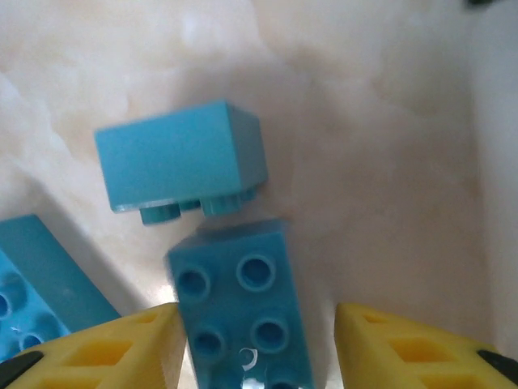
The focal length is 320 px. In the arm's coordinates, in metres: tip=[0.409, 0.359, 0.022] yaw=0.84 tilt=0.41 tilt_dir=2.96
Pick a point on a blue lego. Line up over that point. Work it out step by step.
Blue lego: pixel (238, 304)
Going straight down, the gripper lands at: (261, 318)
Offset right in the picture ≈ -0.003 m
Offset up in the picture ≈ 0.009 m
Picture right, in the arm's axes = (cos(yaw), sin(yaw)) = (cos(0.84), sin(0.84)) = (0.667, 0.745)
Picture up, in the arm's axes = (-sin(yaw), cos(yaw)) = (-0.745, 0.667)
Move = offset right × picture right + offset up × picture up = -0.003 × (0.667, 0.745) + 0.009 × (-0.745, 0.667) = (-0.009, 0.004) m
New position = tip + move = (0.409, 0.359) + (-0.009, 0.004) = (0.400, 0.363) m
Length of the move = √((-0.009)² + 0.004²) = 0.010 m
Lined up before the move (within 0.02 m)? 0.010 < 0.02, so yes
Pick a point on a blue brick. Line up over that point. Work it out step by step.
Blue brick: pixel (49, 300)
Going straight down, the gripper lands at: (261, 318)
Offset right in the picture ≈ -0.064 m
Offset up in the picture ≈ 0.004 m
Picture right, in the arm's axes = (cos(yaw), sin(yaw)) = (cos(0.84), sin(0.84)) = (0.667, 0.745)
Picture up, in the arm's axes = (-sin(yaw), cos(yaw)) = (-0.745, 0.667)
Move = offset right × picture right + offset up × picture up = -0.064 × (0.667, 0.745) + 0.004 × (-0.745, 0.667) = (-0.046, -0.045) m
New position = tip + move = (0.409, 0.359) + (-0.046, -0.045) = (0.363, 0.314) m
Length of the move = √((-0.046)² + (-0.045)²) = 0.064 m
Lined up before the move (within 0.02 m)? 0.064 ≥ 0.02, so no
